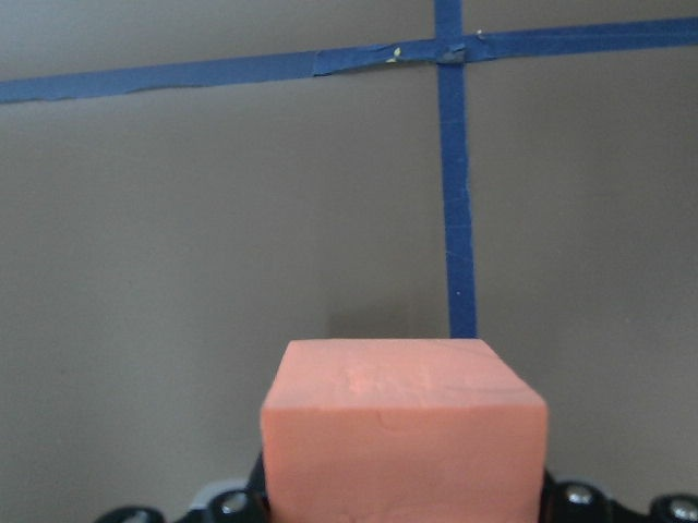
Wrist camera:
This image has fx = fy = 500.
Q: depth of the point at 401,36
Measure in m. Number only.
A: 0.182
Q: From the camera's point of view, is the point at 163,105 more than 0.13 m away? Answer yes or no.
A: yes
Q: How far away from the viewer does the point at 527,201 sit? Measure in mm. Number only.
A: 182
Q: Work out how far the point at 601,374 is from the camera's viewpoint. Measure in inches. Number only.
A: 7.2
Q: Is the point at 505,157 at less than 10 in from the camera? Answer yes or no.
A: yes
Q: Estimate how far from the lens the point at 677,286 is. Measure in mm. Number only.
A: 180
